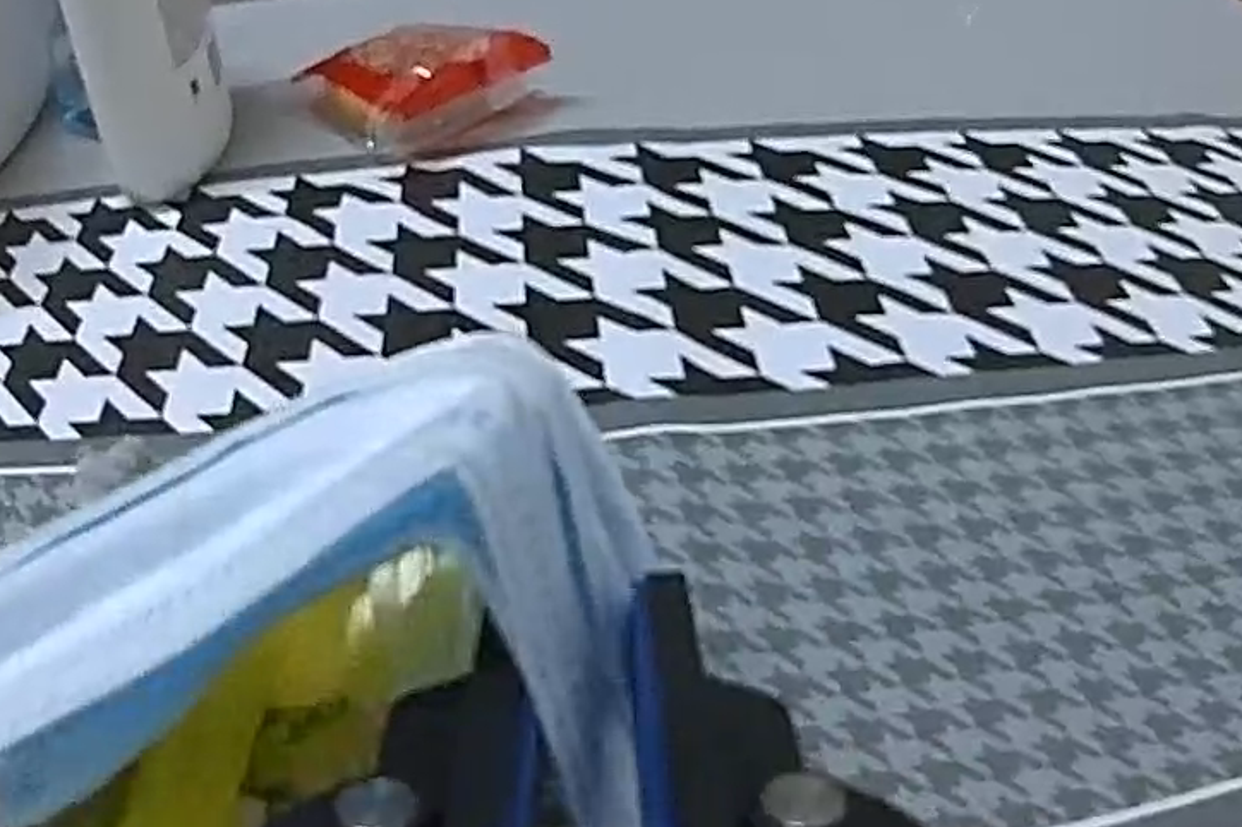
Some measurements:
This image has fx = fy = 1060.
> In the picture, is moving to the pleated blue face mask seen at (62, 651) from the centre a move towards or away from the right edge?
away from
> First claim: the pleated blue face mask seen at (62, 651) is nearer the camera than the red snack packet seen at (405, 86). Second claim: the red snack packet seen at (405, 86) is nearer the camera than the pleated blue face mask seen at (62, 651). Which is true, the first claim or the second claim?
the first claim
> Pulled directly away from the camera, would the pleated blue face mask seen at (62, 651) lead the way ahead of the red snack packet seen at (405, 86)?
no
